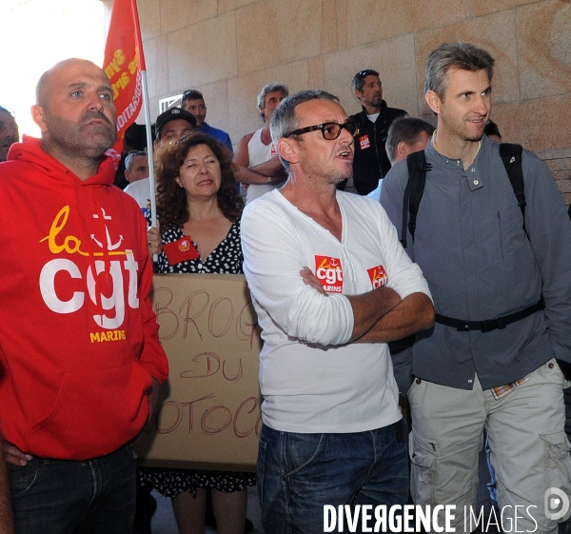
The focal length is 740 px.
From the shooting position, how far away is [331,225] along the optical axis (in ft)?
9.29

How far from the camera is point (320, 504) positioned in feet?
8.17

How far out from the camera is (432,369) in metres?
3.47

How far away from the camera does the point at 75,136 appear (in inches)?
109

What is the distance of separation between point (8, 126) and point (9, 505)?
3.83 metres

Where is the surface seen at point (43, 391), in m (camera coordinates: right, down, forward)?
(-0.81, 0.42, 2.48)

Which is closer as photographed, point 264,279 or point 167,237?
point 264,279

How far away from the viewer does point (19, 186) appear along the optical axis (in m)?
2.60

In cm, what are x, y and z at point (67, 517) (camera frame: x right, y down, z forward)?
(-74, 85, 252)

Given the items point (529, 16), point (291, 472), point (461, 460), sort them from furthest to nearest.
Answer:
point (529, 16)
point (461, 460)
point (291, 472)

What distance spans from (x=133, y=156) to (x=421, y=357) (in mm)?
4313

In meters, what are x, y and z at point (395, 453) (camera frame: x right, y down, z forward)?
(0.40, 0.68, 2.69)

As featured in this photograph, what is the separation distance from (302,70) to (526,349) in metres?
6.86

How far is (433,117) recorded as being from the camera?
816cm

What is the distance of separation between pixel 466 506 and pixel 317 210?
5.67ft

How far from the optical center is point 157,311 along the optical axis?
12.1 ft

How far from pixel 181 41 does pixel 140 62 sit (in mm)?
7557

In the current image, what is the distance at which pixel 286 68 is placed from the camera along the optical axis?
9703 millimetres

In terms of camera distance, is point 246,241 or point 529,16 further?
point 529,16

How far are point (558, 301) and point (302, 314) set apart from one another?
4.84 feet

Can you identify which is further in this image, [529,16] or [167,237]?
[529,16]

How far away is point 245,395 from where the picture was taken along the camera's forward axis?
3.57 meters

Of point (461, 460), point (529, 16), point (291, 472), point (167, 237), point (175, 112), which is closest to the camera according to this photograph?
point (291, 472)
